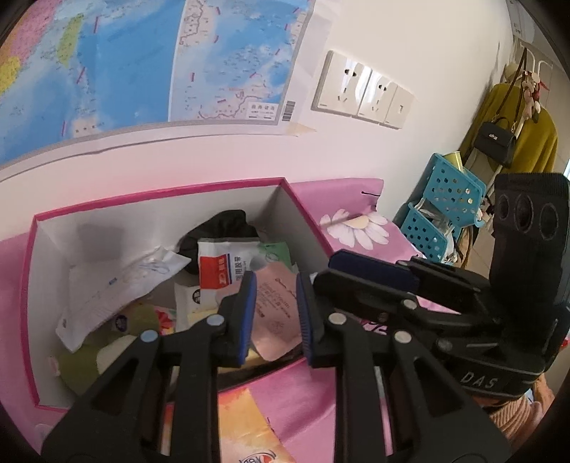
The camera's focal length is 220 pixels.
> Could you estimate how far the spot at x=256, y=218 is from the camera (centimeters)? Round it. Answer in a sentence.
The z-distance from the camera to the spot at x=256, y=218 is 28 centimeters.
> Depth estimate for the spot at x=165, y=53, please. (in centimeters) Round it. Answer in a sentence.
From the lens, the spot at x=165, y=53 is about 13 centimeters away.
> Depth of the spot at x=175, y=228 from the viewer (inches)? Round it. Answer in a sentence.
From the lens, the spot at x=175, y=228 is about 9 inches away.
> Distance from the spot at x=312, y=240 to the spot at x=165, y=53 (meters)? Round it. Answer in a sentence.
The spot at x=312, y=240 lies at a distance from the spot at x=165, y=53 of about 0.23 meters.
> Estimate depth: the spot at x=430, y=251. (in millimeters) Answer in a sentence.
The distance between the lens and the spot at x=430, y=251 is 654 millimeters.
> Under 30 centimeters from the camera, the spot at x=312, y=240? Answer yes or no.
yes
